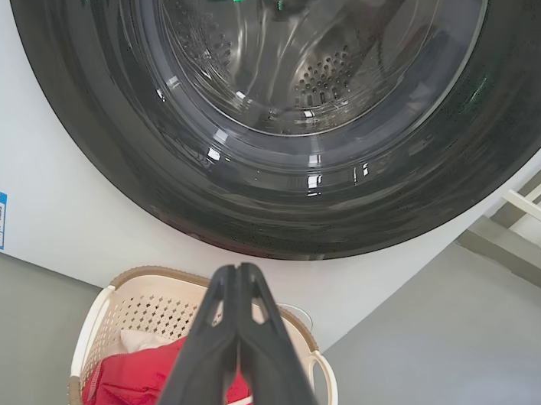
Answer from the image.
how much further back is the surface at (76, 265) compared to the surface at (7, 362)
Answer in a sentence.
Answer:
Along the depth axis, the surface at (76, 265) lies beyond the surface at (7, 362) by 8.3 centimeters.
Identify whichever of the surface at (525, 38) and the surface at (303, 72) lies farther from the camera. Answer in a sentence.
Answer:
Ranking the surface at (525, 38) and the surface at (303, 72) by depth, the farther comes out as the surface at (303, 72).
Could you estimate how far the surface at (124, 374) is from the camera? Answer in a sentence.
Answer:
From the look of it, the surface at (124, 374) is 39.8 centimeters from the camera.
